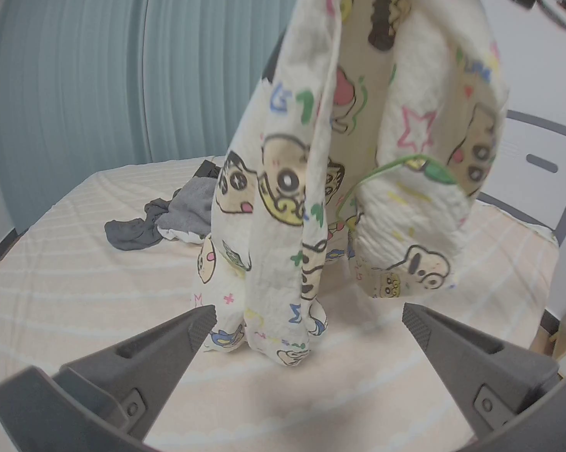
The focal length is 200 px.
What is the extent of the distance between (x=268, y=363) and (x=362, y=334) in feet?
0.443

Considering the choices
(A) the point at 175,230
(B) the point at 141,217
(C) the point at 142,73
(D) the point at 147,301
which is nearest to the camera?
(D) the point at 147,301

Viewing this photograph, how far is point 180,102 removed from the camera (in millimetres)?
1173

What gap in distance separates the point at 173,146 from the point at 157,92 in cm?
40.4

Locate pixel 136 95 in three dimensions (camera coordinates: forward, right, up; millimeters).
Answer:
(1037, -1027, 850)

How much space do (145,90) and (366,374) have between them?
5.666ft

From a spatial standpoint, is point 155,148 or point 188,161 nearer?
point 188,161

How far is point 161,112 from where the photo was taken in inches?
45.64

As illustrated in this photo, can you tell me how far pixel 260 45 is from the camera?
1119mm

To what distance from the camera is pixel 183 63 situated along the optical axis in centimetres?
103.4

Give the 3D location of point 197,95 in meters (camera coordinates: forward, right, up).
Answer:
(1.185, -0.627, 0.892)

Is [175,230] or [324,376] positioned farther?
[175,230]

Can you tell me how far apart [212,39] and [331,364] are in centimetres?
173.5

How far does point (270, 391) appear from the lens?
0.199 metres

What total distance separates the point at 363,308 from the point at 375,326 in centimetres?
3.5

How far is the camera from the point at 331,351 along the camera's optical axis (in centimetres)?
23.9

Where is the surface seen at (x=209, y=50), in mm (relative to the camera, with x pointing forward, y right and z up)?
(1043, -551, 1180)

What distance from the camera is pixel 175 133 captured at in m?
1.267

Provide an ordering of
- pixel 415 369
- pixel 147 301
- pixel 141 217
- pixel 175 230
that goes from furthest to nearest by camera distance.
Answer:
1. pixel 141 217
2. pixel 175 230
3. pixel 147 301
4. pixel 415 369

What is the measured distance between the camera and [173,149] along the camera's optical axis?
52.03 inches

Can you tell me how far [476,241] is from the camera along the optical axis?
1.342ft

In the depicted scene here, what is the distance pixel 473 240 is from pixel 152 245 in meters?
0.837
